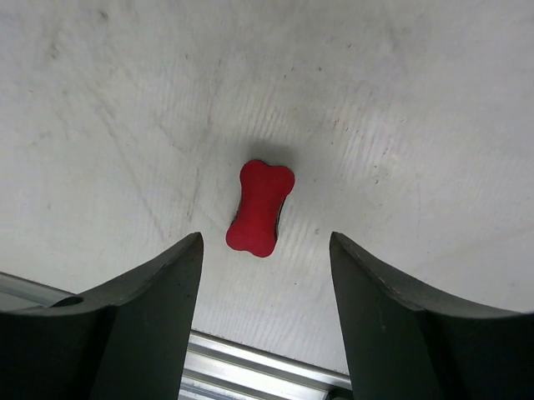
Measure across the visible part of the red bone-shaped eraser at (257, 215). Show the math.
True size ≈ 6.7 cm
Opposite edges: (248, 251), (270, 166)
Size in pixels = √((270 - 248)² + (251 - 166)²) = 88 px
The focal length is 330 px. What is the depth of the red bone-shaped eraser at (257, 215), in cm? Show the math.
Depth = focal length · true size / size in pixels = 330 · 6.7 / 88 = 25.1 cm
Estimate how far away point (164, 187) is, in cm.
26.4
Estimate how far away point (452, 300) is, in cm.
7.7
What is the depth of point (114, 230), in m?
0.278
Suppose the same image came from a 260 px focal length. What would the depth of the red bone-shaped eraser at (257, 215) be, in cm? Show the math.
Depth = focal length · true size / size in pixels = 260 · 6.7 / 88 = 19.8 cm
